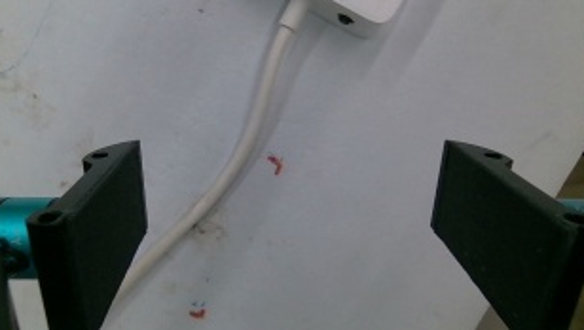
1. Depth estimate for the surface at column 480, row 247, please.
About 9.5 cm.
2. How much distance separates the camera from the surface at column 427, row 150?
Close to 23.3 cm.
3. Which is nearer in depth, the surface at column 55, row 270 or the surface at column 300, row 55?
That would be the surface at column 55, row 270.
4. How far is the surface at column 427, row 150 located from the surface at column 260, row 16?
Estimated: 11.7 cm.
